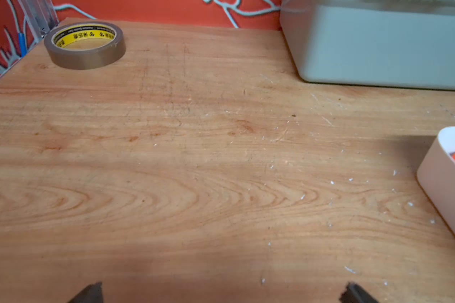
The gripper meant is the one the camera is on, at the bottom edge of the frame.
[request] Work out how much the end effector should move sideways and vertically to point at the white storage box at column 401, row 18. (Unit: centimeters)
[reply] right by 18.3 cm; up by 9.7 cm
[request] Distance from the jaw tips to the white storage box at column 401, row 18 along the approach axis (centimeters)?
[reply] about 21.3 cm
